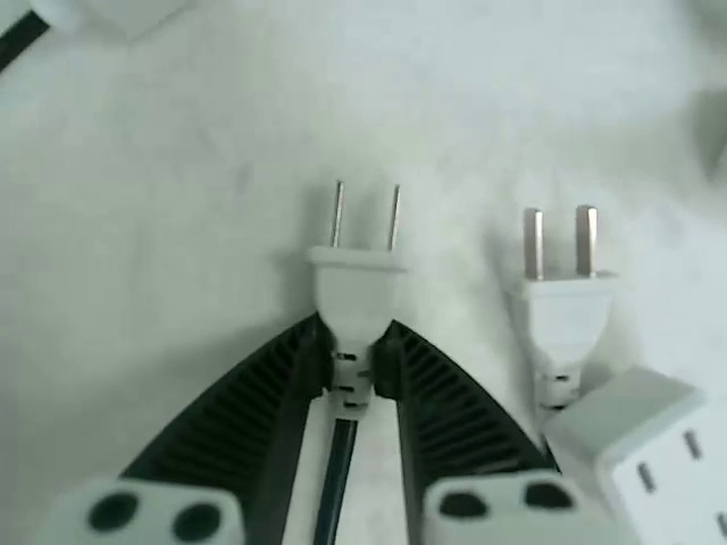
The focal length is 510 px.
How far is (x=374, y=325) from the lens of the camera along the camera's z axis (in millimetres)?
117

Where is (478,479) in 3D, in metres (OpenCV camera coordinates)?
(0.016, 0.032, 0.080)

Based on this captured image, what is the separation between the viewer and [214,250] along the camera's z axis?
0.397 ft

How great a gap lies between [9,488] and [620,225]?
0.159 m

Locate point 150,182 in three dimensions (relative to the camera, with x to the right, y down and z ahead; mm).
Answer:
(-53, -21, 120)

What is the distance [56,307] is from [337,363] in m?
0.067

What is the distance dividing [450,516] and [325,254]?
6.0 centimetres

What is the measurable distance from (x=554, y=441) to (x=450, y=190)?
0.203 ft

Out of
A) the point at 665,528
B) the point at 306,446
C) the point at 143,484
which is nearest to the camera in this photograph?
the point at 143,484

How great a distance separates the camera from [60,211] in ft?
0.391

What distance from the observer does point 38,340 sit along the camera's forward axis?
11.9 cm

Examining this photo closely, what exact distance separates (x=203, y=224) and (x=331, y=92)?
0.043 m

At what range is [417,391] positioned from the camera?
0.102 m

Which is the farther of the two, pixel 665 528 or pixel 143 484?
pixel 665 528

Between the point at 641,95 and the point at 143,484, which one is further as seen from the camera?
the point at 641,95

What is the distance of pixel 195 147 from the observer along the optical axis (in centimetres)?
12.0

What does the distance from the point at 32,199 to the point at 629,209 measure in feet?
0.465

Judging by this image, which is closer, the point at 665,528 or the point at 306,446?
the point at 665,528

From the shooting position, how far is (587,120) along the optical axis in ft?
0.410

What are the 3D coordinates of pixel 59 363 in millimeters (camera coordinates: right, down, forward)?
(-74, 21, 120)

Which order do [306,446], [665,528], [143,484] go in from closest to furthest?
[143,484], [665,528], [306,446]

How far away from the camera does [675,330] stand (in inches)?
4.99

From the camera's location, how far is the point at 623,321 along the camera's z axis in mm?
126
